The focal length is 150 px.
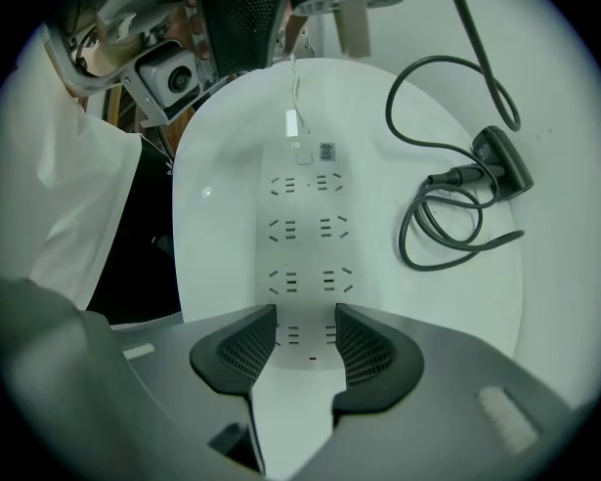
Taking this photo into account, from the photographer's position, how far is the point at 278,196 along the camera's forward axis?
0.418 feet

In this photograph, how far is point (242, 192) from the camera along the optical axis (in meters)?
0.166

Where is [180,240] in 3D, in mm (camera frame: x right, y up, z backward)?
(-159, -1, -165)

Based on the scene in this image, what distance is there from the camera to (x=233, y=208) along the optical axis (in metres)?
0.164

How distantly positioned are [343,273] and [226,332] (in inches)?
3.50

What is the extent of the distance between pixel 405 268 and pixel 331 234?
0.306 feet

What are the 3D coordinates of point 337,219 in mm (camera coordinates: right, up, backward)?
(31, 17, -120)

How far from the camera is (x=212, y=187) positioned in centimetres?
17.2

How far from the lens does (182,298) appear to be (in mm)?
153

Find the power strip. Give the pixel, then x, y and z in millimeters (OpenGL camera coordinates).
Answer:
[308,221], at (6, 16, -121)

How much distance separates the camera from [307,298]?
0.365 feet

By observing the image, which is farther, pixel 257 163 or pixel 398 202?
pixel 257 163

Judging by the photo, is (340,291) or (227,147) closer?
(340,291)

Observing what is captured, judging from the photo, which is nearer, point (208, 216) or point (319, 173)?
point (319, 173)

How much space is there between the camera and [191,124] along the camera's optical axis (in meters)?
0.203

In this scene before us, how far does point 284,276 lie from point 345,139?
0.601 ft

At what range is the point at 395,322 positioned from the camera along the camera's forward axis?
0.235 feet

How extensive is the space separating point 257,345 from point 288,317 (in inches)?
1.25
